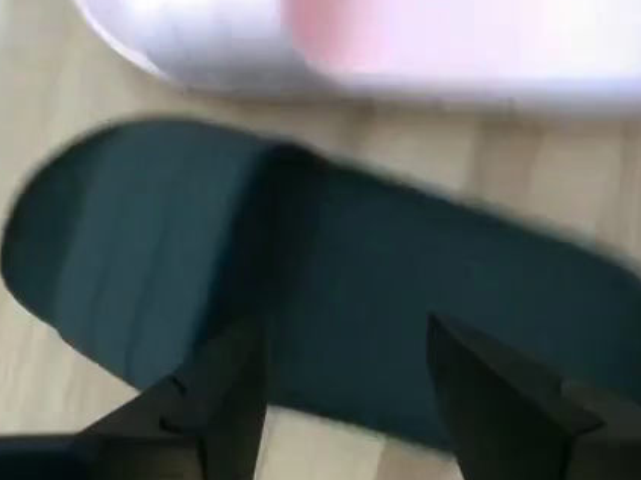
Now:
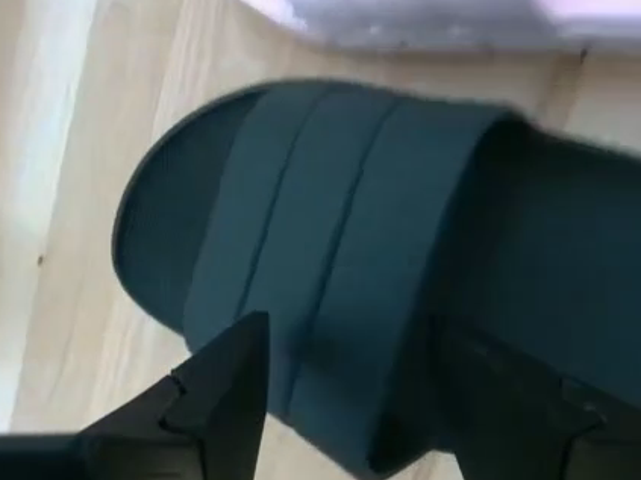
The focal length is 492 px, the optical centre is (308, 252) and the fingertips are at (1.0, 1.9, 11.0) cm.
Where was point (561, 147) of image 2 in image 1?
[341, 173]
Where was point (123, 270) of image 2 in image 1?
[10, 277]
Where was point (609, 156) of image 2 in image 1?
[372, 182]
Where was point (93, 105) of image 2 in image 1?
out of view
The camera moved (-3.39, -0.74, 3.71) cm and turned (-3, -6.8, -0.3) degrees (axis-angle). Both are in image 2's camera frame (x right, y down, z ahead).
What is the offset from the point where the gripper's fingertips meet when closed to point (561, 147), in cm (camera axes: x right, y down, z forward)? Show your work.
Same point in image 1: (341, 173)
Lens distortion: small
With the camera's turn undone = (341, 173) rotated by (3, 6.8, 0.3) degrees = (402, 145)
Shift in x = 402 − 561 = -159 px
Pixels from centre = 402 − 308 = 94 px
Depth = (focal length × move right − pixels from centre × move ahead) / shift = (492 × (-3.39) − 94 × 3.71) / (-159) = (-1667.88 − 348.74) / (-159) = -2016.62 / (-159) = 12.7 cm
Right of the camera = (x − centre x) × depth / focal length = (561 − 308) × 12.7 / 492 = 6.5 cm
Down from the camera = (y − centre y) × depth / focal length = (147 − 252) × 12.7 / 492 = -2.7 cm
Offset = (right, down, depth) − fingertips = (6.5, -2.7, 12.7) − (1.0, 1.9, 11.0) = (5.5, -4.6, 1.7) cm
Would the fingertips close on that exact spot? no
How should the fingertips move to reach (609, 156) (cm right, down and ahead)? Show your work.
Same point in image 1: (372, 182)
Lens distortion: small
With the camera's turn undone = (372, 182) rotated by (3, 6.8, 0.3) degrees = (434, 154)
Shift in x = 434 − 609 = -175 px
Pixels from centre = 434 − 308 = 126 px
Depth = (focal length × move right − pixels from centre × move ahead) / shift = (492 × (-3.39) − 126 × 3.71) / (-175) = (-1667.88 − 467.46) / (-175) = -2135.34 / (-175) = 12.2 cm
Right of the camera = (x − centre x) × depth / focal length = (609 − 308) × 12.2 / 492 = 7.5 cm
Down from the camera = (y − centre y) × depth / focal length = (156 − 252) × 12.2 / 492 = -2.4 cm
Offset = (right, down, depth) − fingertips = (7.5, -2.4, 12.2) − (1.0, 1.9, 11.0) = (6.5, -4.3, 1.2) cm
Would the fingertips close on that exact spot? no
